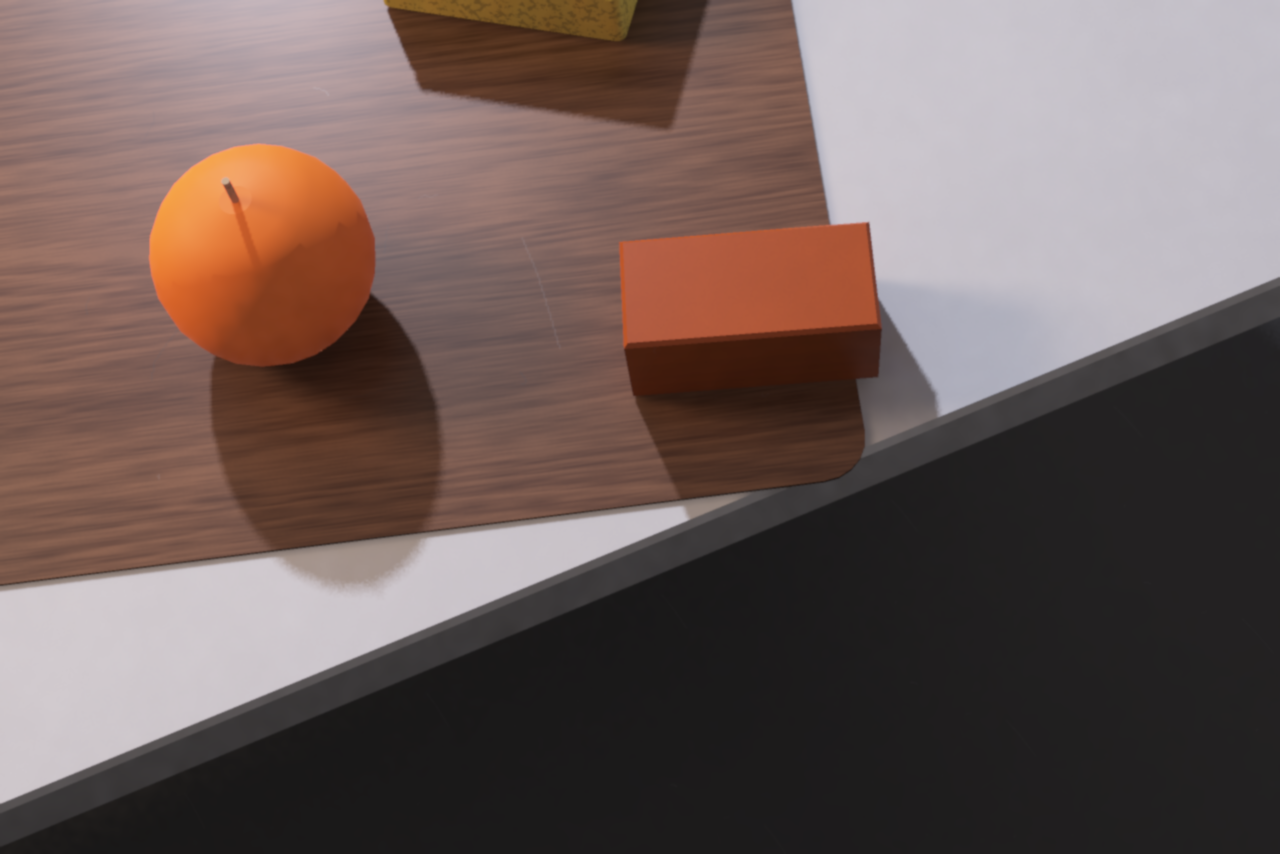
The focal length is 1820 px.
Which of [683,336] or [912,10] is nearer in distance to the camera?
[683,336]

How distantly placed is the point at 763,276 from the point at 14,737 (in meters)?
0.260

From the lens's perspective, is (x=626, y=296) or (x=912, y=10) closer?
(x=626, y=296)

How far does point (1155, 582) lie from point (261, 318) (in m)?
0.969

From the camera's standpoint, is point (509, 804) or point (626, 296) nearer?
point (626, 296)

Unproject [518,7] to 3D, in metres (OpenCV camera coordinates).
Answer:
(-0.042, -0.144, 0.624)

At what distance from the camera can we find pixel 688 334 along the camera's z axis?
53.9cm

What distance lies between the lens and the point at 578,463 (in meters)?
0.560

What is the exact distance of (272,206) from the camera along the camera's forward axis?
1.761 ft

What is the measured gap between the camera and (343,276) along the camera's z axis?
0.547 metres

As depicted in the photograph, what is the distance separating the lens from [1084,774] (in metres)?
1.301

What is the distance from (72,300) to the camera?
0.602m

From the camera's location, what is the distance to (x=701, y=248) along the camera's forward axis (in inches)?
21.71

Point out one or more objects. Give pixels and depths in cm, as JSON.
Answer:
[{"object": "block", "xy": [750, 309], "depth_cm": 54.1}]

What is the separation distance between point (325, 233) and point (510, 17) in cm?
13.2

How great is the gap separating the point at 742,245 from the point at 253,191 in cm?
14.6

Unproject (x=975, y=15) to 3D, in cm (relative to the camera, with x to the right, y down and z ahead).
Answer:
(11.5, -14.1, 62.4)

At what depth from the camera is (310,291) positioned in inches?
21.27
